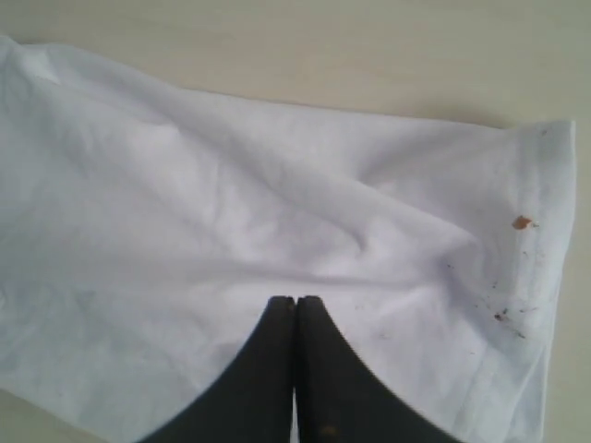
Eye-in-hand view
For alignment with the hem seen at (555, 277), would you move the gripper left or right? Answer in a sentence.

To center on the hem seen at (555, 277), the arm must translate right.

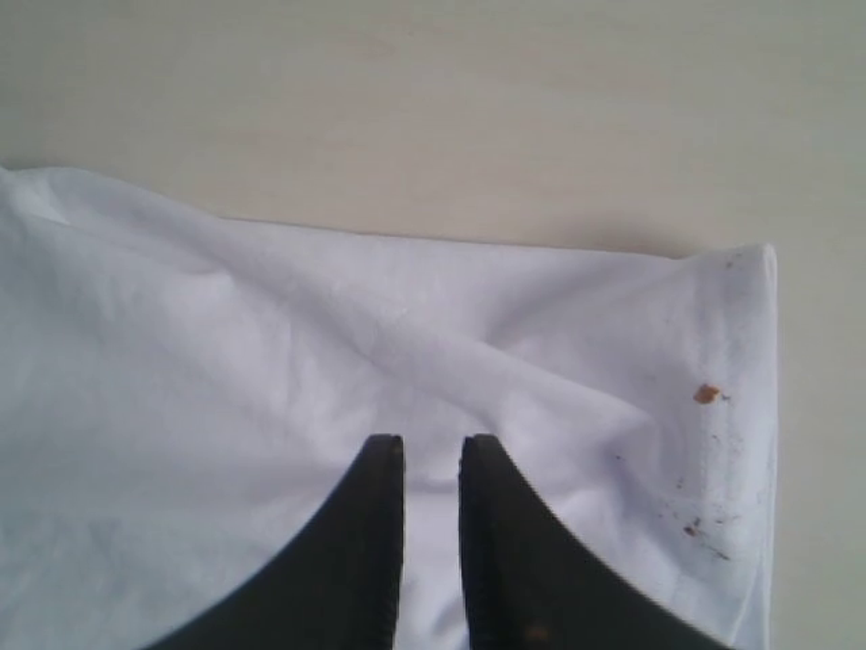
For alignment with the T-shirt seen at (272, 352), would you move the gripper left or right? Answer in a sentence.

To center on the T-shirt seen at (272, 352), the arm must translate left.

